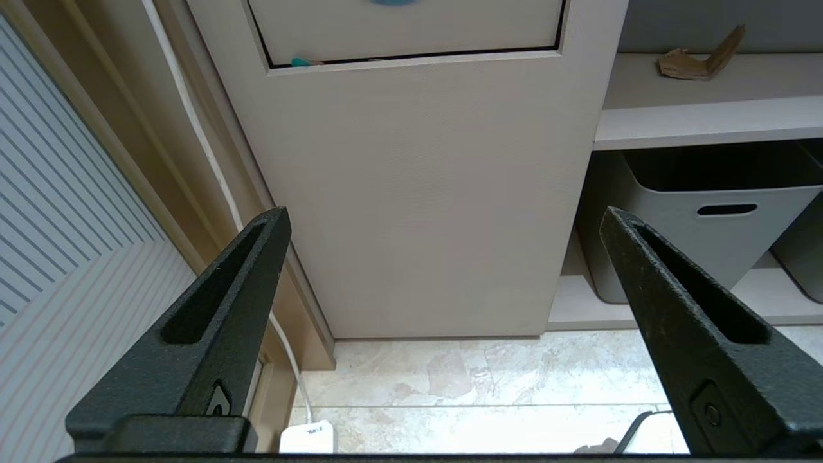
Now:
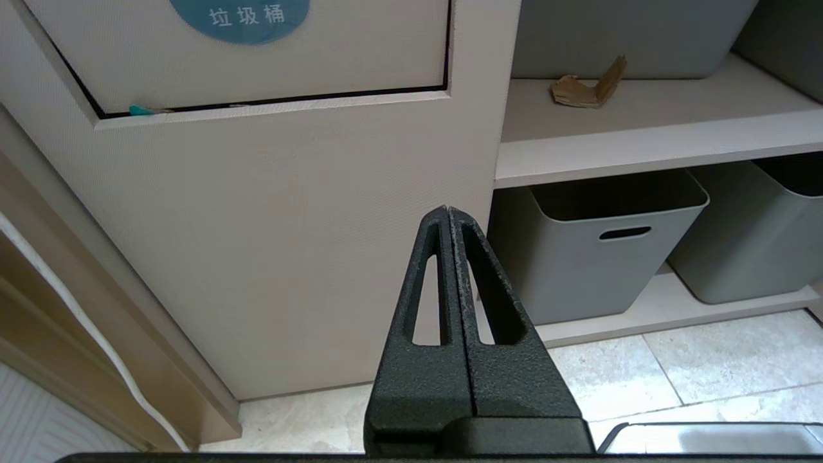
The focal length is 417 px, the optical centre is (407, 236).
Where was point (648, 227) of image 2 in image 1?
[754, 205]
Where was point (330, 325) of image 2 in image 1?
[425, 273]
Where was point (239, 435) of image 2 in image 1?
[333, 367]
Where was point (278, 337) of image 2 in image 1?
[377, 280]
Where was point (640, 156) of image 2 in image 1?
[749, 126]
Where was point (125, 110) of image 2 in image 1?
[288, 62]
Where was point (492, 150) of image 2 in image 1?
[594, 110]
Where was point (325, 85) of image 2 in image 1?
[450, 43]
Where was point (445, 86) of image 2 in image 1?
[556, 46]
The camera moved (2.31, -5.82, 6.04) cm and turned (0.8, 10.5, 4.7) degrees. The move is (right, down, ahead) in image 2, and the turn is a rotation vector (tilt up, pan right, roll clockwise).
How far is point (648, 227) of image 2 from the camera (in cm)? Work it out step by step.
Match in image 1: (754, 205)
Lens distortion: too large to triangulate
Depth by eye ≈ 63.9 cm
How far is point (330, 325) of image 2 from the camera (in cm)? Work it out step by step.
Match in image 1: (425, 273)
Lens distortion: small
With the camera's turn undone = (425, 273) rotated by (-0.8, -10.5, -4.7) degrees = (352, 281)
Shift in y = 281 - 325 = -44 px
Pixels from centre = 281 - 236 = 45 px
Depth = (focal length * move down - pixels from centre * move ahead) / shift = (417 * (-5.82) - 45 * 6.04) / (-44) = (-2426.94 - 271.8) / (-44) = -2698.74 / (-44) = 61.3 cm
